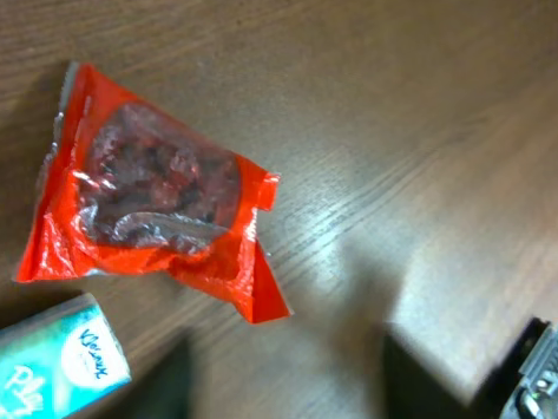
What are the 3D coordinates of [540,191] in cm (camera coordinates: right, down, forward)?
(36.4, -2.5, 51.9)

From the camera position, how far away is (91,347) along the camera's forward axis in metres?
0.196

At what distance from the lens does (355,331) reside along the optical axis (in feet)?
1.118

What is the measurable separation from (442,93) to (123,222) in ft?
1.092

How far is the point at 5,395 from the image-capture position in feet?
0.580

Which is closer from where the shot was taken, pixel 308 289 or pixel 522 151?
pixel 308 289

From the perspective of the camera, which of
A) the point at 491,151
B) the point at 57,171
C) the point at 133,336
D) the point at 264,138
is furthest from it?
the point at 491,151

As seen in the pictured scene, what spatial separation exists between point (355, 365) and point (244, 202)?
13.9cm

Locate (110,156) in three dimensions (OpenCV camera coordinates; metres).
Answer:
(-0.084, -0.026, 0.192)

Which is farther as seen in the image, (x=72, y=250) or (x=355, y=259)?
(x=355, y=259)

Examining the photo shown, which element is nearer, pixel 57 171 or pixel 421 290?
pixel 57 171

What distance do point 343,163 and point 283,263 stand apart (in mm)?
97

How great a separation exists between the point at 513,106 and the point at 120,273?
480 millimetres

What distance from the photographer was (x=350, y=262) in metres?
0.331

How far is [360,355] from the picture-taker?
75 mm

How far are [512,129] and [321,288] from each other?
337 millimetres

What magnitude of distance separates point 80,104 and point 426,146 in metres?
0.305

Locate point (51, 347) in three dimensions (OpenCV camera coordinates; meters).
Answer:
(-0.110, 0.067, 0.186)

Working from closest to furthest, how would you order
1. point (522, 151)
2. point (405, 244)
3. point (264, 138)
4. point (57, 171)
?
point (57, 171) < point (264, 138) < point (405, 244) < point (522, 151)

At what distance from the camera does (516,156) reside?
0.474 m

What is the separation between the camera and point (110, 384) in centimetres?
20.5

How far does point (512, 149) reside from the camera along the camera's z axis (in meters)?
0.467

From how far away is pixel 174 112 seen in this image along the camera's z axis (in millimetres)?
239
